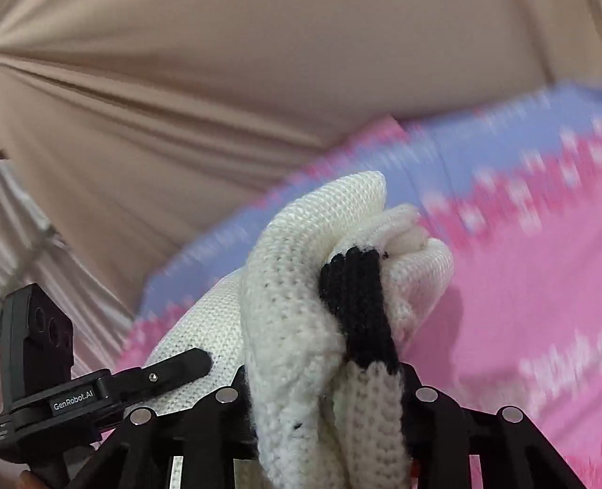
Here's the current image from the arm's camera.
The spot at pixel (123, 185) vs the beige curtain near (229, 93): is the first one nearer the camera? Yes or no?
No
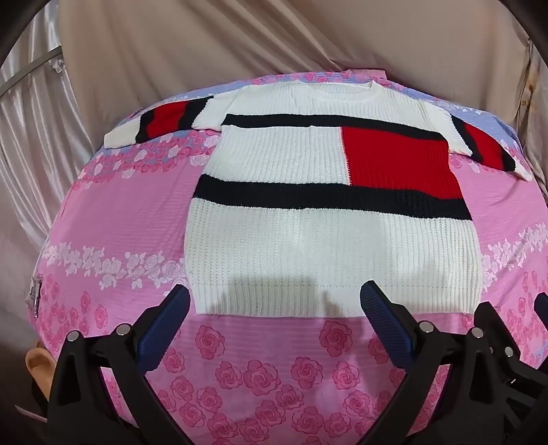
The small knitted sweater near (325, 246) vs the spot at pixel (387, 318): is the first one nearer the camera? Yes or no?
No
